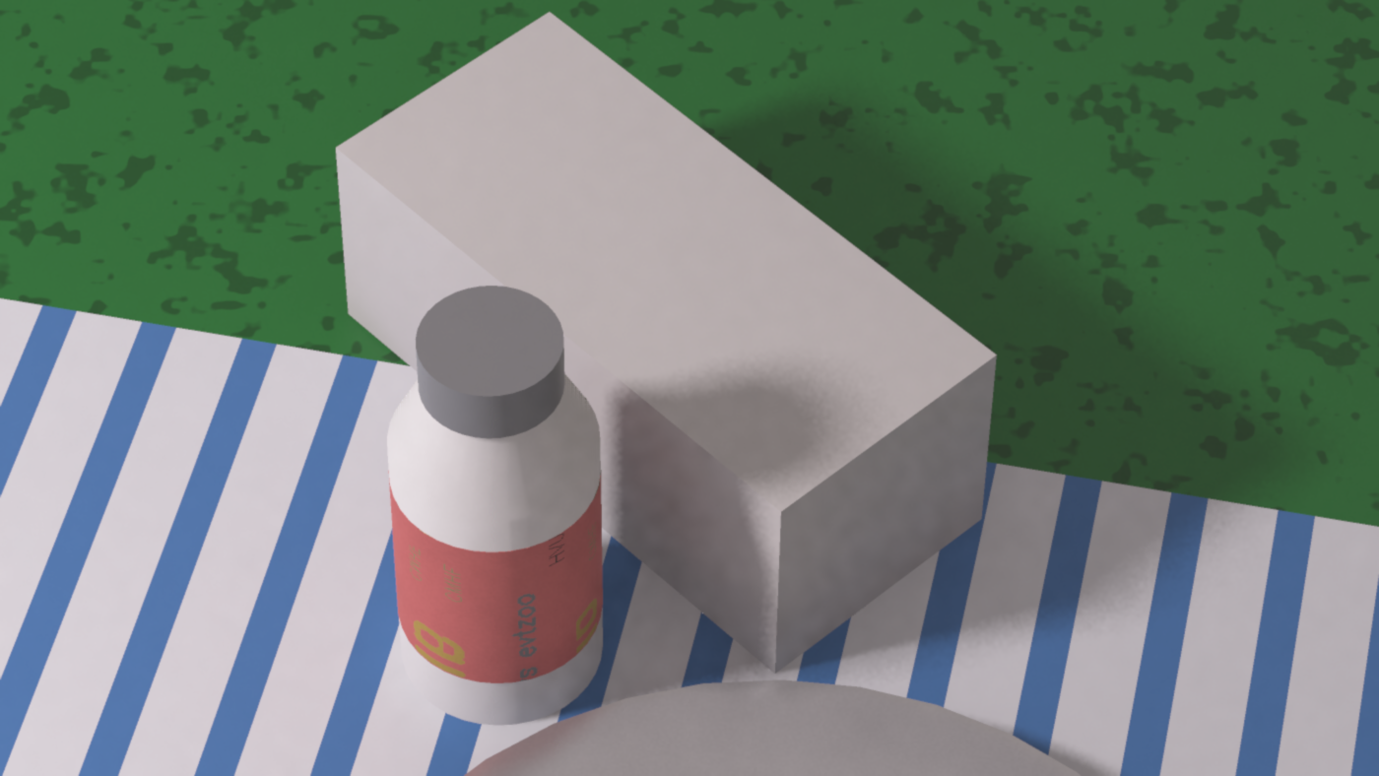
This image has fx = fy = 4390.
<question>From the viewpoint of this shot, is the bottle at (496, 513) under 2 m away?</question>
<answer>Yes.</answer>
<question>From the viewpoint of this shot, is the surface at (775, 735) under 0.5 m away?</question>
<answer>No.</answer>
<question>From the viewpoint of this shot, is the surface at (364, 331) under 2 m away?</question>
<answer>Yes.</answer>
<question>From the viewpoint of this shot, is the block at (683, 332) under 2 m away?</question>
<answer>Yes.</answer>
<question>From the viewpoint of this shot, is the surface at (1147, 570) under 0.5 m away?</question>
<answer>No.</answer>
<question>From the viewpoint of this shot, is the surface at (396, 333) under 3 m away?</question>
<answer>Yes.</answer>
